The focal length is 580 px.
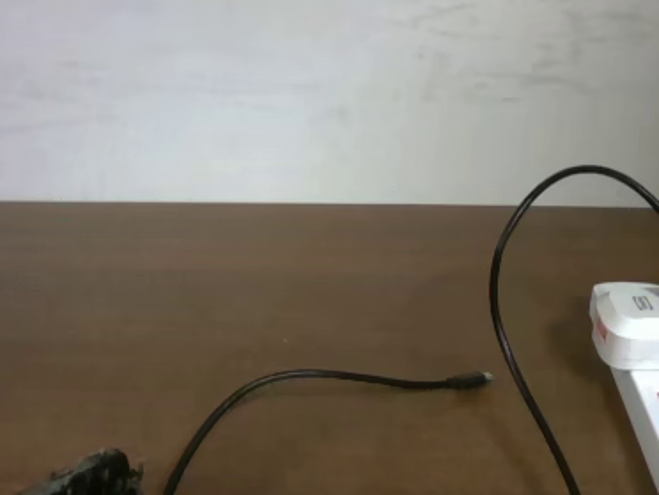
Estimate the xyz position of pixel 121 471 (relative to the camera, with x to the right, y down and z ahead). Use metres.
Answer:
(-0.033, 0.036, 0.096)

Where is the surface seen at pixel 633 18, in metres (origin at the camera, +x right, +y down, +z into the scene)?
(0.280, -0.212, 0.502)

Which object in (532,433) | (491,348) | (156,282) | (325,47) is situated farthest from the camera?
(325,47)

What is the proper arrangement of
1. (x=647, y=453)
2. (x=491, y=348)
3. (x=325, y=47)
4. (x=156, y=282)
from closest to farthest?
(x=647, y=453), (x=491, y=348), (x=156, y=282), (x=325, y=47)

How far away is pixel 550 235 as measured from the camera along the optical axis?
53.6 centimetres

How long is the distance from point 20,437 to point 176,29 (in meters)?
0.39

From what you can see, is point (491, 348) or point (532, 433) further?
point (491, 348)

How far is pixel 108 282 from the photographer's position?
51.7cm

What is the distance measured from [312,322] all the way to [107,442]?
0.16 meters

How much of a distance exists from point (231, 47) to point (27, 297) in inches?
11.37

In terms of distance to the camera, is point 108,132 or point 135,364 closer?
point 135,364

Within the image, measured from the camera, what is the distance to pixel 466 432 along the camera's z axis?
32.1 centimetres

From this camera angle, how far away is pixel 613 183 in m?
0.57

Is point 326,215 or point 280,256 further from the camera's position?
point 326,215

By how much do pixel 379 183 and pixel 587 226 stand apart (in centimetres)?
21.9

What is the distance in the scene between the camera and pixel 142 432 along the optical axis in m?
0.35

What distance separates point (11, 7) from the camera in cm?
60.4

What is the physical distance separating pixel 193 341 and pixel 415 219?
0.27m

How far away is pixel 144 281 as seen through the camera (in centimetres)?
51.2

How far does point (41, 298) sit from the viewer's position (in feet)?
1.64

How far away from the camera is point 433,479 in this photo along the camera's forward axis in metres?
0.29

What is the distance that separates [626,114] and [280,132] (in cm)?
34.9

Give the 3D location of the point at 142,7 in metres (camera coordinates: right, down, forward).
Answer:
(-0.172, -0.225, 0.581)
